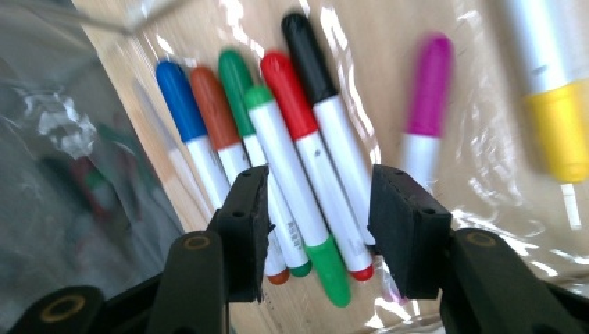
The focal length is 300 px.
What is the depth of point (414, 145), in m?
0.151
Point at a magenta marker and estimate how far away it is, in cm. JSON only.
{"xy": [422, 137], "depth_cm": 14.8}
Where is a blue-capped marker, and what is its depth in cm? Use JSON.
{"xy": [172, 81], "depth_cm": 16.1}
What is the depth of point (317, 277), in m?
0.190
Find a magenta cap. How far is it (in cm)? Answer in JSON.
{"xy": [436, 50], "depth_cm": 14.0}
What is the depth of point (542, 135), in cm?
14.0
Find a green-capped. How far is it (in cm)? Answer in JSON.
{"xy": [234, 73], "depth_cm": 15.5}
